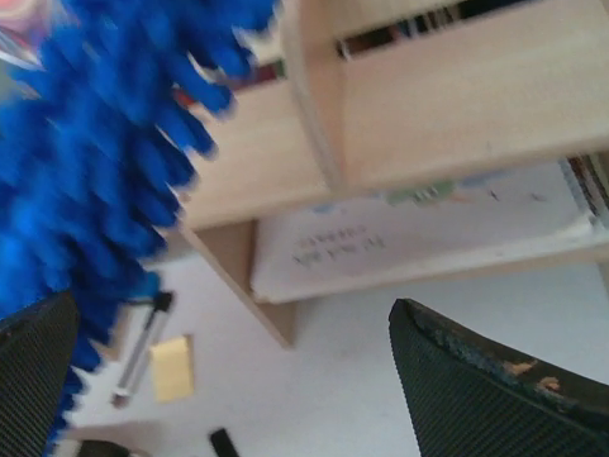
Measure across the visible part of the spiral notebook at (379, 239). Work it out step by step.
Actual size: about 29.5 cm
Edges: (255, 262), (608, 197)
Apparent size = sqrt((608 - 255)^2 + (262 - 197)^2) = 359 px
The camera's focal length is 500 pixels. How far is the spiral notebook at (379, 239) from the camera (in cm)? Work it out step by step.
Depth = focal length * actual size / apparent size = 500 * 29.5 / 359 = 41.1 cm
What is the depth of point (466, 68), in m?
0.361
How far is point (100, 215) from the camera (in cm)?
15.1
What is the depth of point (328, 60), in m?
0.366
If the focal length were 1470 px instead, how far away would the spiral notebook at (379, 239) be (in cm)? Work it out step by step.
Depth = focal length * actual size / apparent size = 1470 * 29.5 / 359 = 120.8 cm
